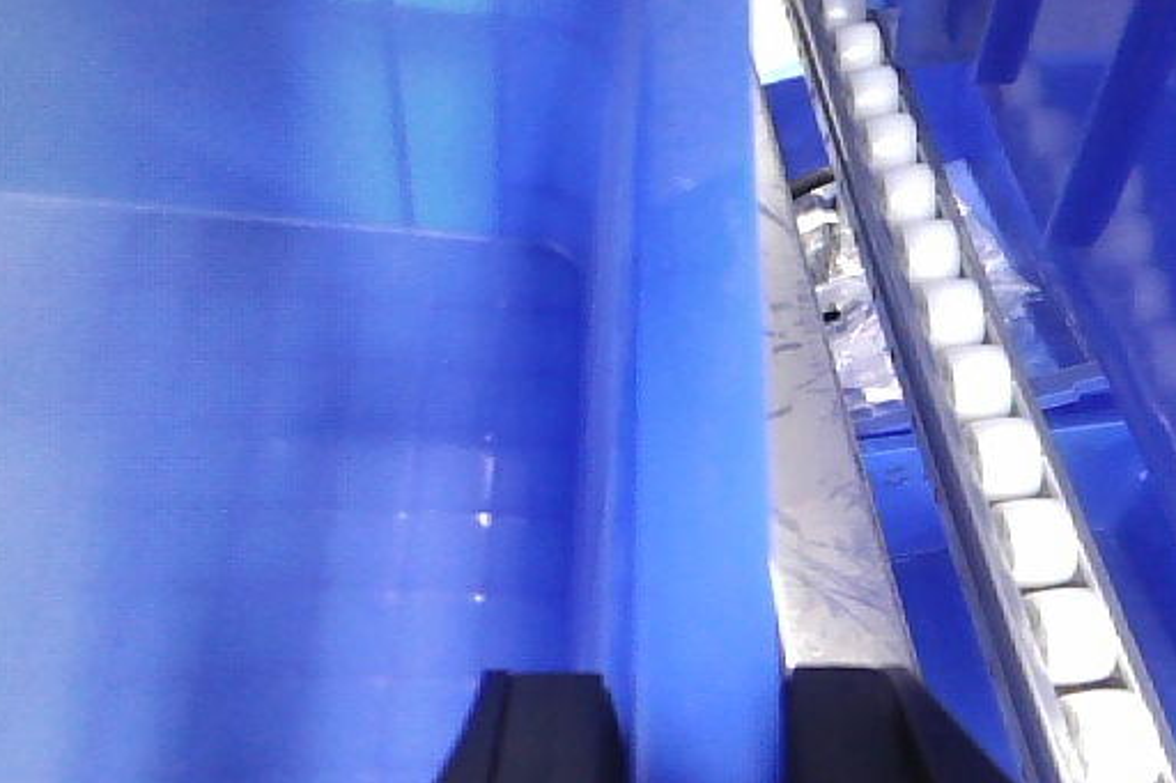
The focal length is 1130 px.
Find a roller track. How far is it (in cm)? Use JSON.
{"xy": [984, 428], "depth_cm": 42.1}
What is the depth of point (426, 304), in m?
0.32
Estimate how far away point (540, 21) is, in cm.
26.7
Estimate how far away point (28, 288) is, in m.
0.31
